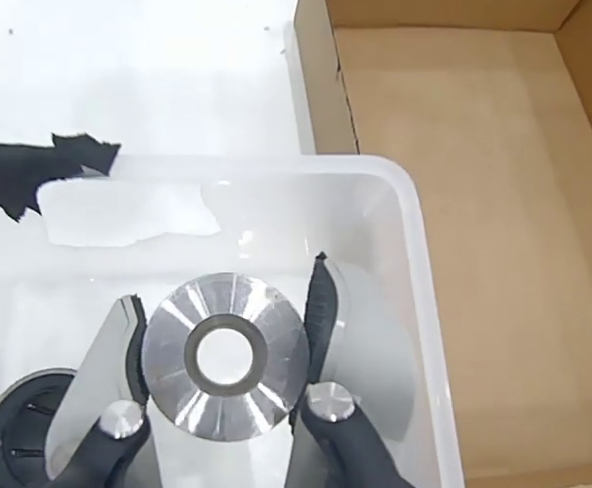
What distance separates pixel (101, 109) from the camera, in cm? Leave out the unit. 29.4
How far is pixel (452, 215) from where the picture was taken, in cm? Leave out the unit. 30.1
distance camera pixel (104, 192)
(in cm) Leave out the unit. 17.8
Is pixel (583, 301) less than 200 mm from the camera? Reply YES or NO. NO
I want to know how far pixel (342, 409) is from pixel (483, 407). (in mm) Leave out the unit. 198
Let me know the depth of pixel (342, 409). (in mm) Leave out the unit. 86
